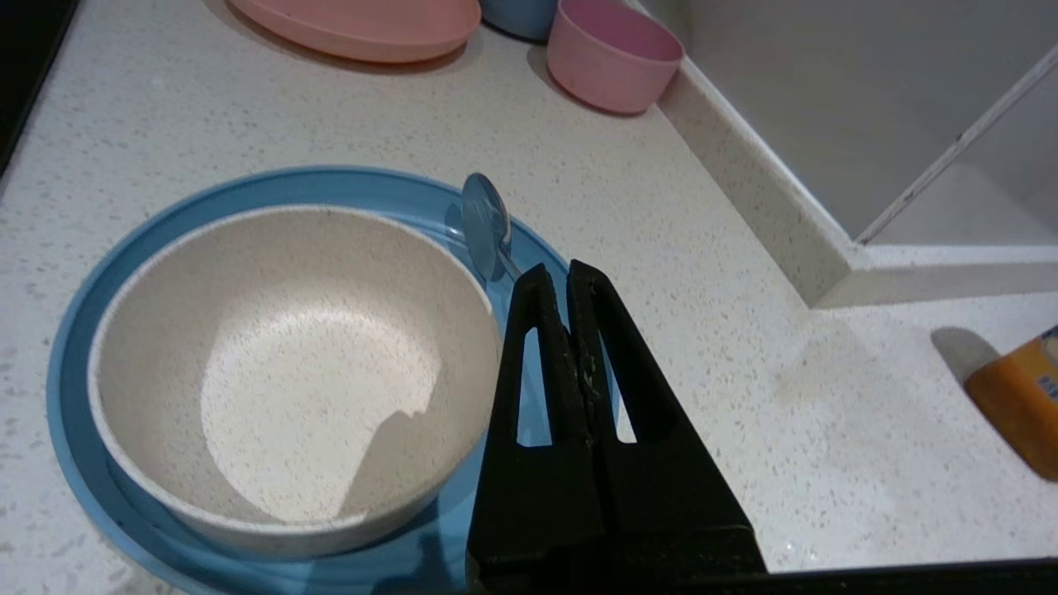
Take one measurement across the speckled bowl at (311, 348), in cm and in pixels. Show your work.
Real size ~ 12.0 cm
Opposite edges: (176, 514), (409, 230)
Size in the image = sqrt((409 - 176)**2 + (514 - 230)**2) = 367 px
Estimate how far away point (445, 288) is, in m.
0.214
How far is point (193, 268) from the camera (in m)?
0.179
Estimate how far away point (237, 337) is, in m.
0.206
